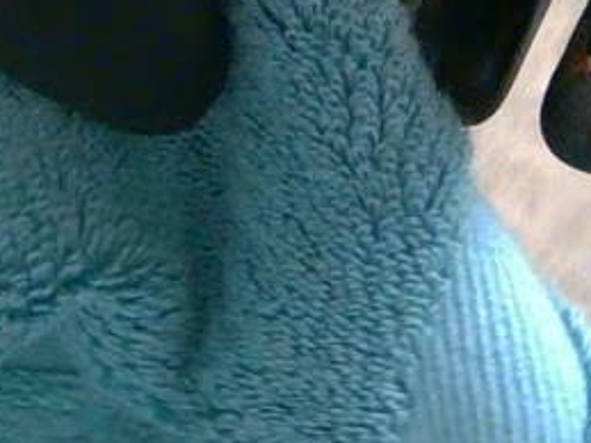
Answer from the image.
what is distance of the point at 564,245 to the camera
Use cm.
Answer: Approximately 57.1 centimetres.
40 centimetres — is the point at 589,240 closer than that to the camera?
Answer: nope
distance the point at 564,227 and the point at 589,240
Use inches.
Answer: Roughly 0.8 inches.
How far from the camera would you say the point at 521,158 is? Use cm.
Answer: I'd estimate 55.5 centimetres.
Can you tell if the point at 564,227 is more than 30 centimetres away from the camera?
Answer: yep
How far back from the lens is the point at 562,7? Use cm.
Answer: About 53.0 centimetres.
